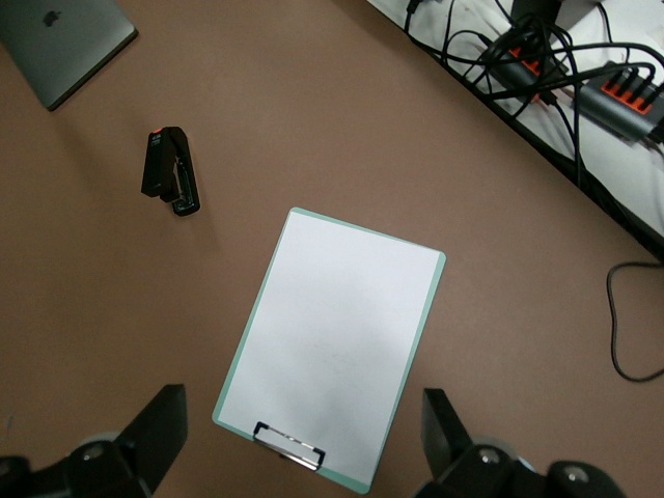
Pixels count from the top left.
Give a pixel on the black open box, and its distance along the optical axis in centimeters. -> Can't see any black open box.
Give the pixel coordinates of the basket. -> Not in frame.
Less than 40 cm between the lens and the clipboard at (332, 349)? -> No.
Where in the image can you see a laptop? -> (61, 42)
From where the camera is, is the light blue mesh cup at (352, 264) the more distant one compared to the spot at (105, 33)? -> Not visible.
